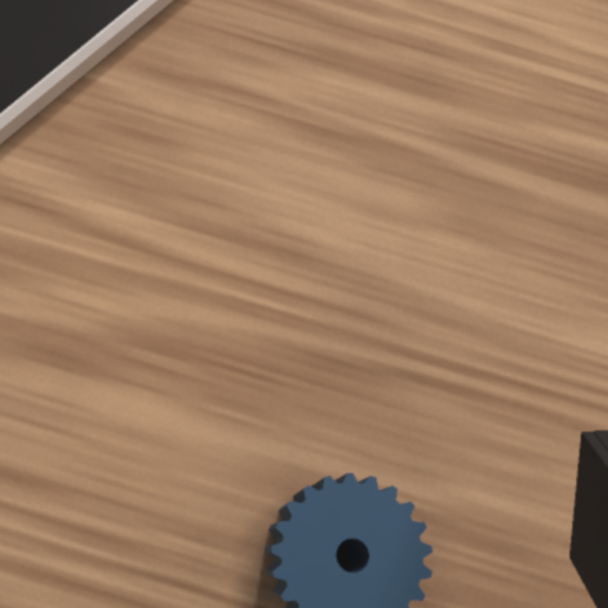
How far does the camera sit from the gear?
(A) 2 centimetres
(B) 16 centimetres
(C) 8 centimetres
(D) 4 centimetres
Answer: B
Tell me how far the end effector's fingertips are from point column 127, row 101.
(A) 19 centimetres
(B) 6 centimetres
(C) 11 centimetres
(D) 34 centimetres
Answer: C
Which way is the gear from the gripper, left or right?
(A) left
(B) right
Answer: B
